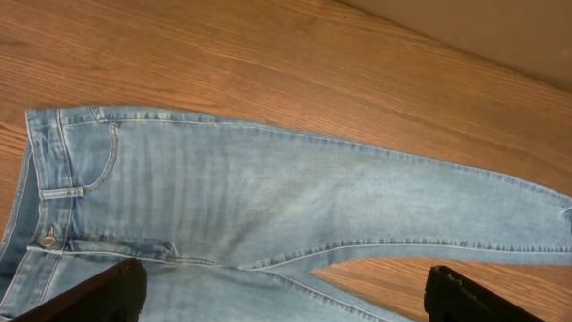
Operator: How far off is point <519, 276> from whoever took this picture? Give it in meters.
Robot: The depth is 0.536 meters.
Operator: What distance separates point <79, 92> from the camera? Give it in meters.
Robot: The depth is 0.461 meters.
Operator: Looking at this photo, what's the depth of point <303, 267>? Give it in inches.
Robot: I'd say 18.7 inches.
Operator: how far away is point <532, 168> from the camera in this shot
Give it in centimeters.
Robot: The depth is 57.7 centimeters.
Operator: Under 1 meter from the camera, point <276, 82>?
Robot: yep
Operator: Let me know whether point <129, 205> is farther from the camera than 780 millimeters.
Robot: nope
